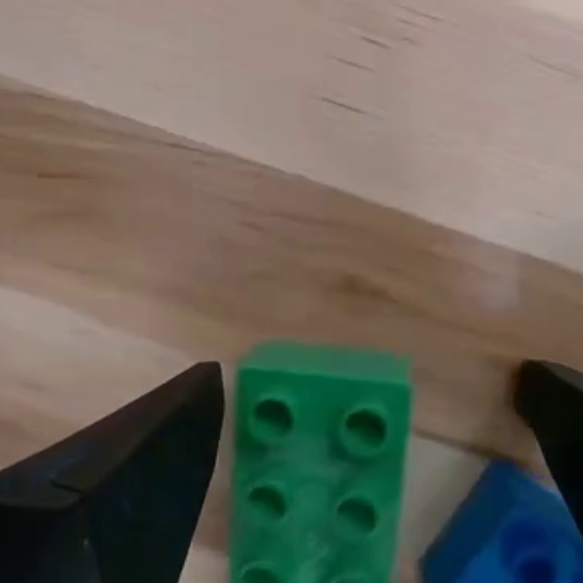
1. Coming at the blue block at (x=510, y=540) from the same side as the green block at (x=321, y=463): is that the left or right in the camera image?
A. right B. left
B
2. If the robot pushed the blue block at (x=510, y=540) sideways toward the green block at (x=321, y=463), would it push to the left or right, as seen by the camera?
A. right B. left
B
